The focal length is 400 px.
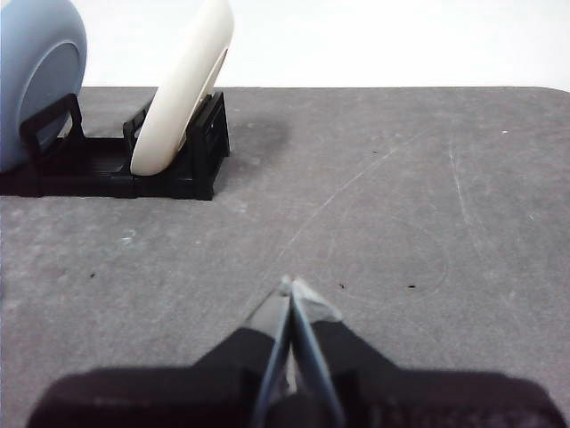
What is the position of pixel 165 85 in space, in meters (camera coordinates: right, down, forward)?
(-0.100, -0.101, 0.319)

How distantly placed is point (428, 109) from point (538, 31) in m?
0.24

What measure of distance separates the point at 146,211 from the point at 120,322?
0.14 m

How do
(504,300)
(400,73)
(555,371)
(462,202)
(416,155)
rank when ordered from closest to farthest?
(555,371)
(504,300)
(462,202)
(416,155)
(400,73)

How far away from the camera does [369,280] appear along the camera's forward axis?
31.0 cm

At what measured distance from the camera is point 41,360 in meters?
0.25

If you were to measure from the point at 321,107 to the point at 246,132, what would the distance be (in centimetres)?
15.0

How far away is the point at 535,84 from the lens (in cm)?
71.5

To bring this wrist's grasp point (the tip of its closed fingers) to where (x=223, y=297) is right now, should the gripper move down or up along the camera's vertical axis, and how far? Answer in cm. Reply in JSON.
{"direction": "down", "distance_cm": 3.7}

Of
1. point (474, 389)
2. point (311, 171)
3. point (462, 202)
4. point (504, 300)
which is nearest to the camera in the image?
point (474, 389)

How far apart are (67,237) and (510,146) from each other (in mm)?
510

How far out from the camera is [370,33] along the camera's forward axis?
691mm

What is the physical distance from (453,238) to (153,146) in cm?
27.3

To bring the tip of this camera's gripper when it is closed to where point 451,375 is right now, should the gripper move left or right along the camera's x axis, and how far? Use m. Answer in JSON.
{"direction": "right", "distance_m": 0.023}

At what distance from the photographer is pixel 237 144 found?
53.0 centimetres

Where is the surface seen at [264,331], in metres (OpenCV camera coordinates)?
(-0.006, 0.028, 0.094)

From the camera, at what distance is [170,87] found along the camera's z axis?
0.32m

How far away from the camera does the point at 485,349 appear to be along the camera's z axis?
0.842 feet

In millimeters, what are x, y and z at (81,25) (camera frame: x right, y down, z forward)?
(-225, -200, 429)

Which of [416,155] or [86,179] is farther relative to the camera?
[416,155]

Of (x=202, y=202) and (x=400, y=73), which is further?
(x=400, y=73)

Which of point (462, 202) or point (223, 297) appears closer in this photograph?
point (223, 297)

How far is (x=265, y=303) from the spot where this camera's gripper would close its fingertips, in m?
0.02

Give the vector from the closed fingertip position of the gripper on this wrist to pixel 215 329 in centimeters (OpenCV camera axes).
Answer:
(-5.1, 5.3, 13.8)

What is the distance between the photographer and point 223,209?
397 millimetres

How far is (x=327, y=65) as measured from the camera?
0.72 metres

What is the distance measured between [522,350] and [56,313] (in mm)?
314
